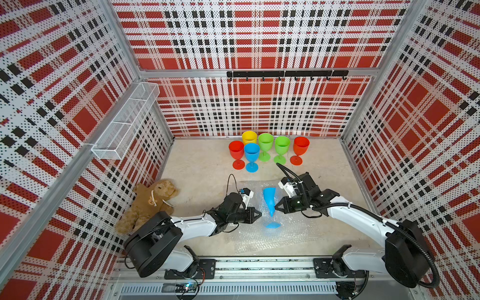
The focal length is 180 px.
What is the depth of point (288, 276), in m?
0.745
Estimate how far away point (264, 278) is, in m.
0.733
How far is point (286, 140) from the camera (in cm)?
102.7
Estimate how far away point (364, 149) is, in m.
1.079
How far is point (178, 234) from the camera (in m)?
0.450
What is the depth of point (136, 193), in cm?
87.9
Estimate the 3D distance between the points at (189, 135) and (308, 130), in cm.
82.4
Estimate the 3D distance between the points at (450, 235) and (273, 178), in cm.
71.2
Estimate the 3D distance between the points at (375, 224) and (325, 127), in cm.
85.9
